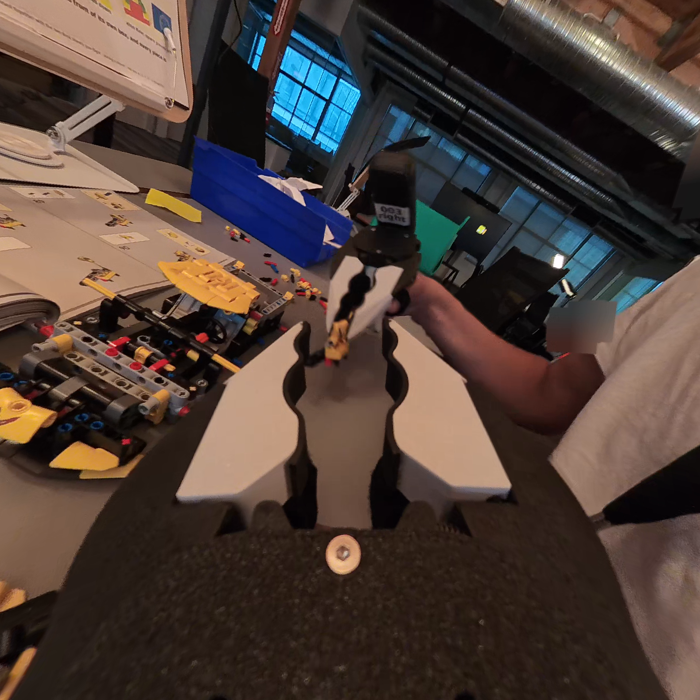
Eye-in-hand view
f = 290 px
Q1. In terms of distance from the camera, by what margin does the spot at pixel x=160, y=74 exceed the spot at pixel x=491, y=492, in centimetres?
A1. 32.9 centimeters.

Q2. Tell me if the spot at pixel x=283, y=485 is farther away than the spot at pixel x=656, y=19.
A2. No.

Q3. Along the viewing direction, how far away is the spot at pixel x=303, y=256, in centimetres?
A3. 56.3 centimeters.

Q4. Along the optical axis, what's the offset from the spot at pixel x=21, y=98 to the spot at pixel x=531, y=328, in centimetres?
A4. 115.5 centimeters.

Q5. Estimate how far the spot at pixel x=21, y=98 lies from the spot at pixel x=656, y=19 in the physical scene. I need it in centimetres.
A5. 551.1 centimeters.

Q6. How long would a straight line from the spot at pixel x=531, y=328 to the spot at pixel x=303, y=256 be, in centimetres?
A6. 359.1 centimeters.

